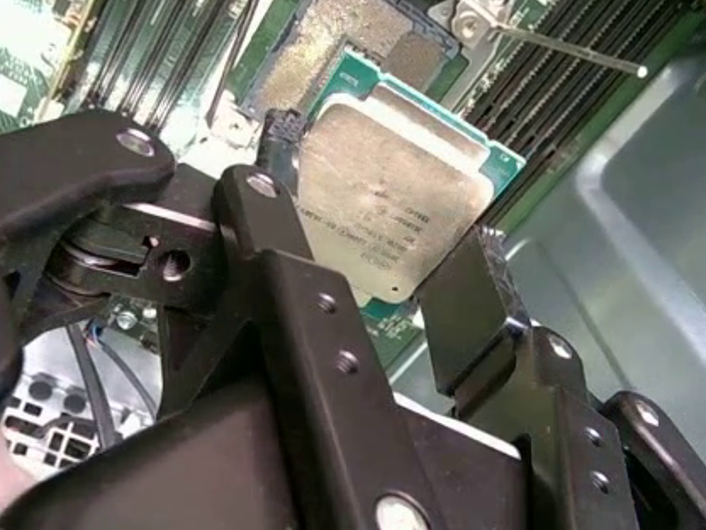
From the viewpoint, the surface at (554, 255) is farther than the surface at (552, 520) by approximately 17 centimetres.
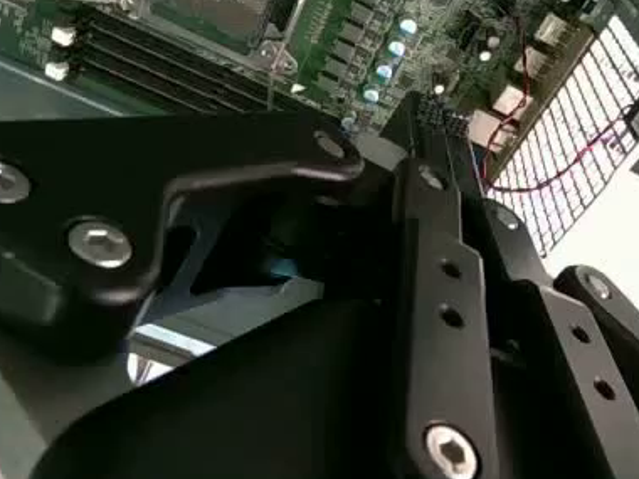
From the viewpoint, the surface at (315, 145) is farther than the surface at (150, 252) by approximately 4 centimetres.
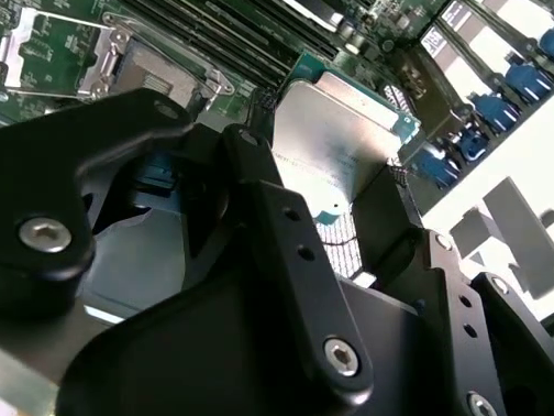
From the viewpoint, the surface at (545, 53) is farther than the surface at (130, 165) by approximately 10 centimetres.
